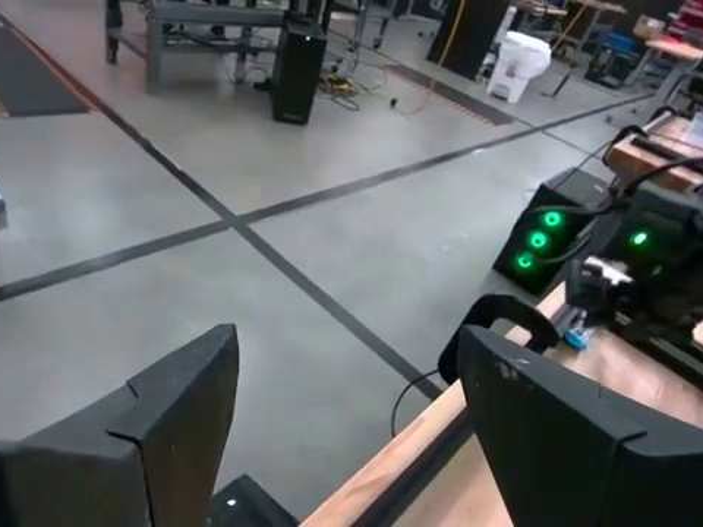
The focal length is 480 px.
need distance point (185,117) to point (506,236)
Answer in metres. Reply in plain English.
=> Taking depth into account, point (185,117) and point (506,236) are 2.086 metres apart.
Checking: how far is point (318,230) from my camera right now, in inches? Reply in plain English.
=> Point (318,230) sits 91.0 inches from the camera.
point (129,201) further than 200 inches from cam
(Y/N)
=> N
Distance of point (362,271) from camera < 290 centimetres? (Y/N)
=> Y
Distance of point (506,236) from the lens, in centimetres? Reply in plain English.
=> Point (506,236) has a depth from the camera of 281.9 centimetres.
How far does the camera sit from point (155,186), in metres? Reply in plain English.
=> From the lens, point (155,186) is about 2.219 metres away.
